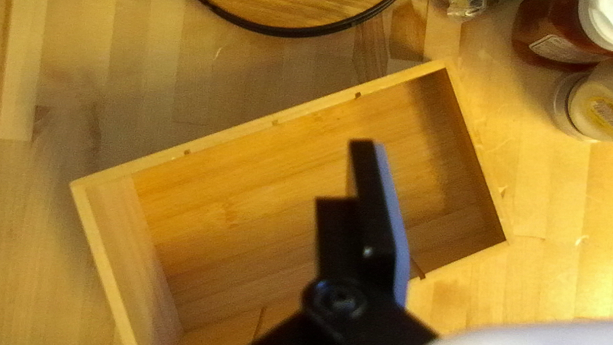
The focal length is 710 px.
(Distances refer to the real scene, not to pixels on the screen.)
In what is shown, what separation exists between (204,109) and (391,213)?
465mm

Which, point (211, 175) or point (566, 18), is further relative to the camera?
point (211, 175)

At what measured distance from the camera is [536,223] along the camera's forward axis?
575 millimetres

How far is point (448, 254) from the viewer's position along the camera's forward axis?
52.6cm

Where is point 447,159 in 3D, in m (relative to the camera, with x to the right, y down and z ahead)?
(0.111, -0.011, 0.560)

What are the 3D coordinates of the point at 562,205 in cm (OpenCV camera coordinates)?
(20.5, 2.6, 57.4)

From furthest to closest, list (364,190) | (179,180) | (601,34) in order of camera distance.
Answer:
(179,180), (601,34), (364,190)

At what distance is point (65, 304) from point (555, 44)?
42.7 centimetres

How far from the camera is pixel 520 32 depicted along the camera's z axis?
0.536 metres

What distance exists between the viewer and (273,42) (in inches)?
22.37

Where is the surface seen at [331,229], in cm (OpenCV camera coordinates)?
(0.4, 1.0, 13.0)

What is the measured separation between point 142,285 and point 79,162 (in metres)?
0.132

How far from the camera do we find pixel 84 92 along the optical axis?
1.876 feet

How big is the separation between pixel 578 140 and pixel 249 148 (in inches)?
10.36

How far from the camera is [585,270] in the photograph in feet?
1.892

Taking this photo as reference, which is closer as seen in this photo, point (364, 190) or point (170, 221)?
point (364, 190)

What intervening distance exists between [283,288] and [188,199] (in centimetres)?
10.3

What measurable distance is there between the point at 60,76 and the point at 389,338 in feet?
1.727

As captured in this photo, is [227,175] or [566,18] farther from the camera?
[227,175]

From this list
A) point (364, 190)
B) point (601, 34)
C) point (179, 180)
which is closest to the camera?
point (364, 190)

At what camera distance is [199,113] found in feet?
1.877

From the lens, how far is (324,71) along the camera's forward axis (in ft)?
1.867

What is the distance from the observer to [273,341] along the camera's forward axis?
0.107 metres
